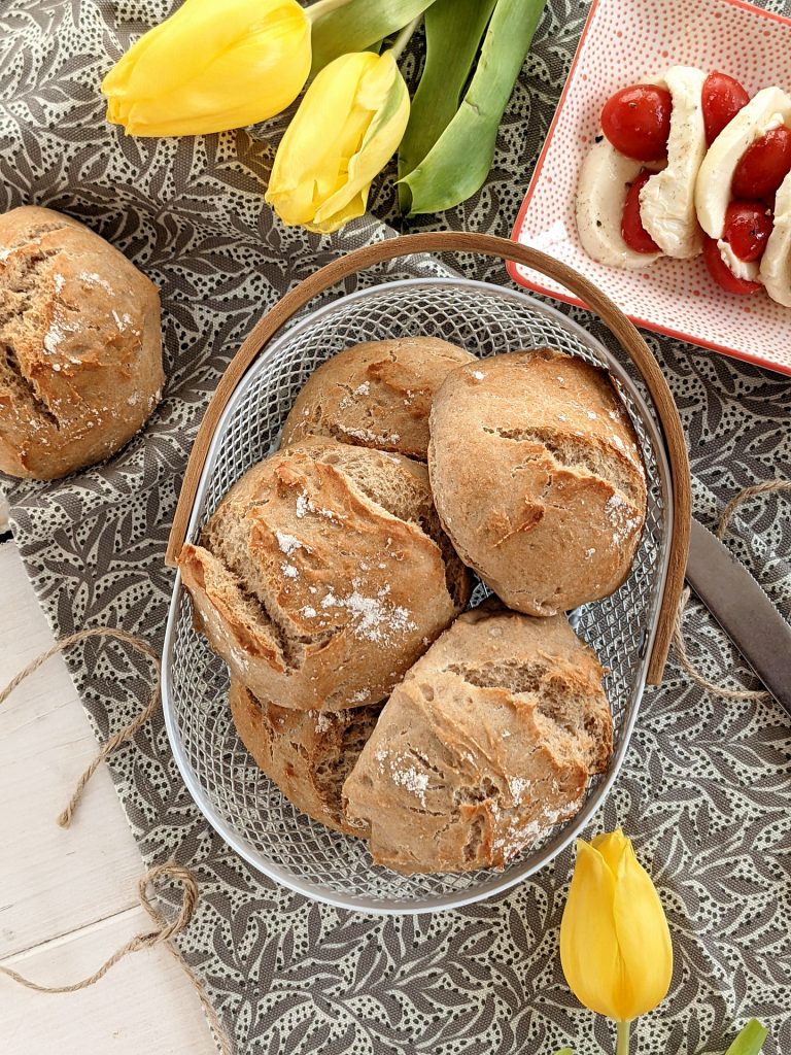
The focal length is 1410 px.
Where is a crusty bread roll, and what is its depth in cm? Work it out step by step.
Pixel: (324, 574)
Edge pixels: (226, 660), (426, 485)
Apparent span = √((426 − 226)² + (660 − 485)²) = 266 px
Real span ≈ 8.5 cm
Distance = focal length × real span ÷ apparent span = 1410 × 8.5 ÷ 266 = 45.1 cm
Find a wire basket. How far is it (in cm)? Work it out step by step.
Pixel: (247, 446)
Edge pixels: (305, 889), (511, 246)
Apparent span = √((511 − 305)² + (889 − 246)²) = 675 px
Real span ≈ 24.8 cm
Distance = focal length × real span ÷ apparent span = 1410 × 24.8 ÷ 675 = 51.8 cm
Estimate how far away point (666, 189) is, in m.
0.509
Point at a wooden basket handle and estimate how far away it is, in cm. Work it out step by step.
Pixel: (515, 257)
Edge pixels: (253, 328), (684, 442)
Apparent span = √((684 − 253)² + (442 − 328)²) = 446 px
Real span ≈ 15.0 cm
Distance = focal length × real span ÷ apparent span = 1410 × 15.0 ÷ 446 = 47.4 cm
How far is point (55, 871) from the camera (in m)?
0.549
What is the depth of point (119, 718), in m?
0.541
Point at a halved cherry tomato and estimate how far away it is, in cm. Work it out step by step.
Pixel: (634, 220)
Edge pixels: (640, 252), (643, 170)
Apparent span = √((643 − 640)² + (252 − 170)²) = 82 px
Real span ≈ 3.1 cm
Distance = focal length × real span ÷ apparent span = 1410 × 3.1 ÷ 82 = 53.3 cm
